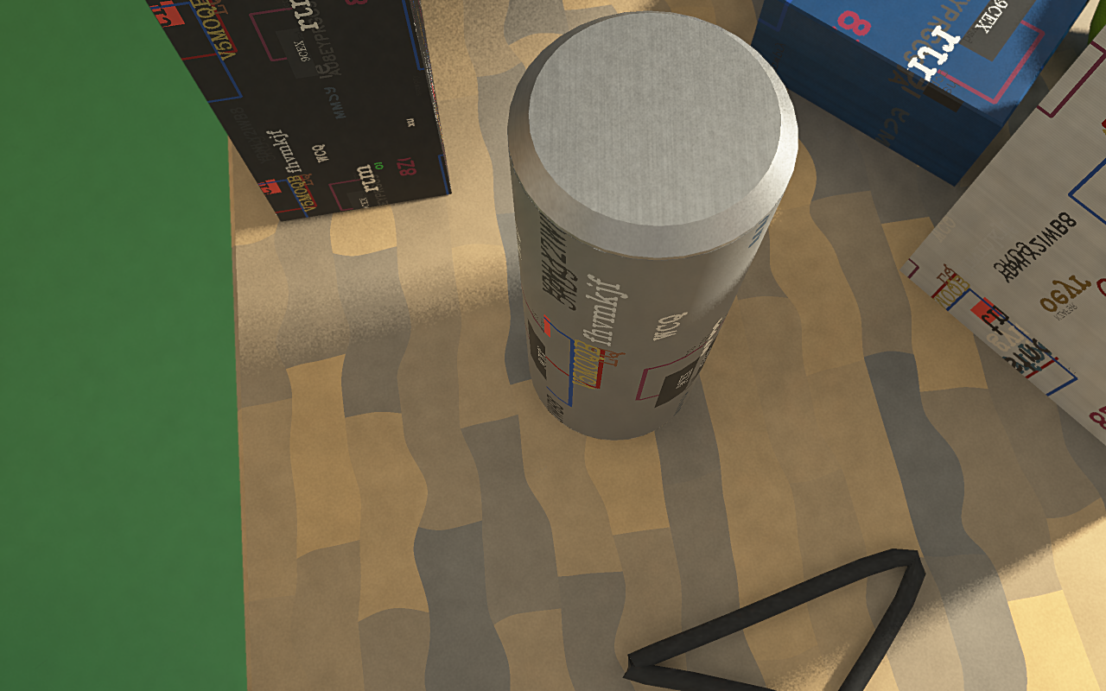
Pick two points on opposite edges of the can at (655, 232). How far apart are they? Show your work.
True span ≈ 5.2 cm
Endpoints: (509, 164), (745, 274)
Apparent span = √((745 - 509)² + (274 - 164)²) = 260 px
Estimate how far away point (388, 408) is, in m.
0.278
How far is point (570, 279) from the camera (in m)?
0.170
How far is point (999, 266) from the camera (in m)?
0.254
